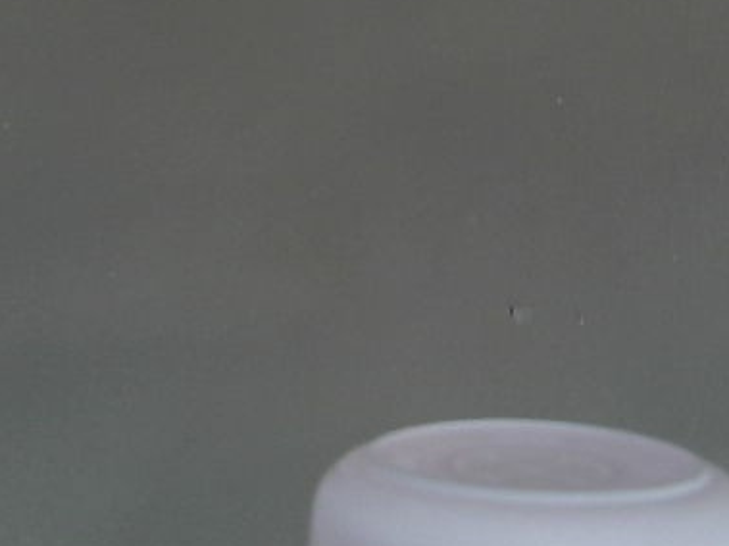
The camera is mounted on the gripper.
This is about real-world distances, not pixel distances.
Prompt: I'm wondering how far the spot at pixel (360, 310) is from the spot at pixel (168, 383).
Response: Approximately 0.072 m.

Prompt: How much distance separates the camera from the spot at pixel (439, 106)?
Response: Its depth is about 0.301 m.

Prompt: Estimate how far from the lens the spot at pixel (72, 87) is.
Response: Somewhere near 0.318 m.

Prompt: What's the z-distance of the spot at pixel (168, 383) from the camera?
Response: 0.316 m, roughly.

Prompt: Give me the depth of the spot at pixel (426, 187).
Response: Estimated at 0.302 m.

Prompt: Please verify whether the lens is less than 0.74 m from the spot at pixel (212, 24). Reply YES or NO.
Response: YES

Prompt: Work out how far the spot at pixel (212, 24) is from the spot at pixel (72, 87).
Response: The distance is about 0.055 m.

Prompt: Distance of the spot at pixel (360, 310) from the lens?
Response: Maybe 0.306 m.

